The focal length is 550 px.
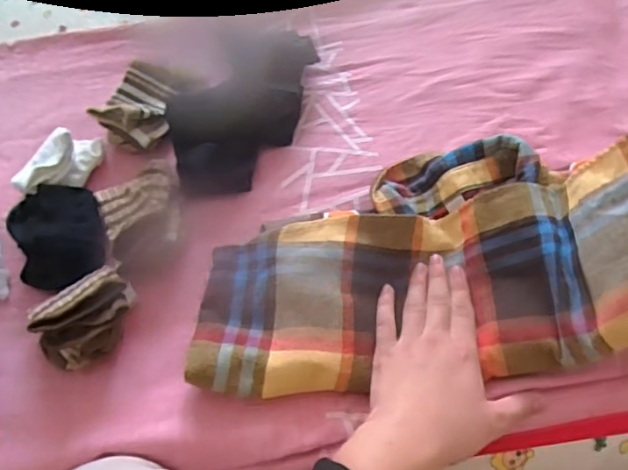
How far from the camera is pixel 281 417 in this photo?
18.05 inches

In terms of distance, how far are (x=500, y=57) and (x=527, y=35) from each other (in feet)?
0.179

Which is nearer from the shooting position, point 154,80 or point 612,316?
point 612,316

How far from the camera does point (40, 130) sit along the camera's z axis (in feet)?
2.130

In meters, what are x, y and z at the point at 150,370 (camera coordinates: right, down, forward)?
(-0.146, 0.121, 0.486)

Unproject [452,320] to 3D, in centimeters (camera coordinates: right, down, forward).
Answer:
(12.1, 7.5, 47.9)

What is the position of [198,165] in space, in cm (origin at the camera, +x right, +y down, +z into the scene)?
(-12.0, -7.3, 56.7)

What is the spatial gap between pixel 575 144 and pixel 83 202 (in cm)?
52.7

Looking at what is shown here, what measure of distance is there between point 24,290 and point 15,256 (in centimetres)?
3.8

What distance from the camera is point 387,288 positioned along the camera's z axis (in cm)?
50.6

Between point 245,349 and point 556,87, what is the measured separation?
46.6 centimetres

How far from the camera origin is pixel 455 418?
1.311 feet

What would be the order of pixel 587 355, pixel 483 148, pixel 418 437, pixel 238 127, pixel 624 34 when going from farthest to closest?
pixel 624 34 → pixel 238 127 → pixel 483 148 → pixel 587 355 → pixel 418 437

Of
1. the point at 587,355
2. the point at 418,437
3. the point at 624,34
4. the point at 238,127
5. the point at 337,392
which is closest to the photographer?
the point at 418,437

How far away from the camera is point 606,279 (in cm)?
41.5

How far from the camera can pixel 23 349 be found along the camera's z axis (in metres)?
0.508

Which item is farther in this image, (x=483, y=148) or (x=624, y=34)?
(x=624, y=34)

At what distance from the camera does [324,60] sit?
68.1 cm

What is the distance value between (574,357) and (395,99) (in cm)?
35.3

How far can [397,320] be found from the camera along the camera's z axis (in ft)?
1.620

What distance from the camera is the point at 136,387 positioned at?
0.477 metres

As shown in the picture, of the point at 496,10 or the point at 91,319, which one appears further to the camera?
the point at 496,10

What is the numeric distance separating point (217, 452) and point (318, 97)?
412 millimetres
